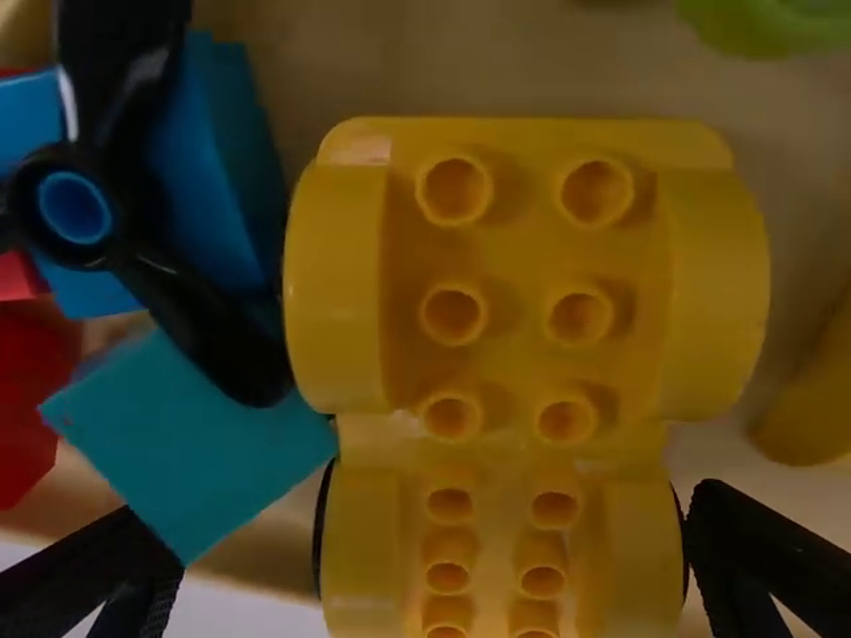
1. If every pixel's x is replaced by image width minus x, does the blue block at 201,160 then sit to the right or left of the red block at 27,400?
left
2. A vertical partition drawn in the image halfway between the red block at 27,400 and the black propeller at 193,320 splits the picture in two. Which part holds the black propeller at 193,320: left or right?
right
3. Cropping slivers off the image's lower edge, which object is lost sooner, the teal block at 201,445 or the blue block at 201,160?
the teal block
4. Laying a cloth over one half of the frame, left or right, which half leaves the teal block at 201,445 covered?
left
